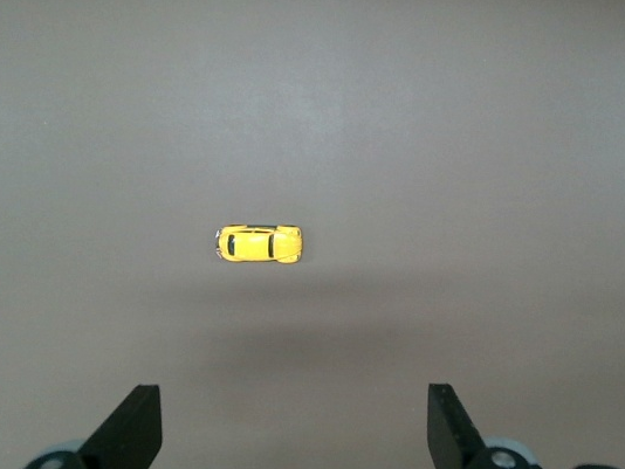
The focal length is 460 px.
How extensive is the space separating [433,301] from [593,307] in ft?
0.744

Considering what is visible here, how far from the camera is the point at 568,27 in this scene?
577mm

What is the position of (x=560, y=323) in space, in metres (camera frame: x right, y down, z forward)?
(0.344, 0.124, 0.621)

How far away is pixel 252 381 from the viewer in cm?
62.6

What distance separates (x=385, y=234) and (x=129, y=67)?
15.59 inches

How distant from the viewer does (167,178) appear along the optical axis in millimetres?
594

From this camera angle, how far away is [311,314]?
2.021 ft

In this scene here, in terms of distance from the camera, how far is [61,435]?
2.069ft

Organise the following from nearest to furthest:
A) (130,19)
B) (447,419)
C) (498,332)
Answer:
(447,419) → (130,19) → (498,332)

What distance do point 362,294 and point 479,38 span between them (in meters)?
0.371

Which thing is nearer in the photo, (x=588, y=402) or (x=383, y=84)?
(x=383, y=84)

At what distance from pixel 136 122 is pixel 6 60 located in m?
0.179

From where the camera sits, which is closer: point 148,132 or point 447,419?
point 447,419

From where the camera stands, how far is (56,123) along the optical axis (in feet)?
1.919

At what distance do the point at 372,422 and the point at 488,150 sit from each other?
0.405 meters

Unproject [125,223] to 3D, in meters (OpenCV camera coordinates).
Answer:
(-0.245, -0.014, 0.600)

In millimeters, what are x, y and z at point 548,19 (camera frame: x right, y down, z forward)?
(310, -283, 575)

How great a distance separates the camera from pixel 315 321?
2.025 feet

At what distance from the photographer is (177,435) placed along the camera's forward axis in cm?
63.3

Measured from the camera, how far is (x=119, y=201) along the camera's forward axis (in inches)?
23.51

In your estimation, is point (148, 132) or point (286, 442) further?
point (286, 442)

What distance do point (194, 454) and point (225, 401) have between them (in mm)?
87

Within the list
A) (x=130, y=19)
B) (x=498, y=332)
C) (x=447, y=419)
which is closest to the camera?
(x=447, y=419)
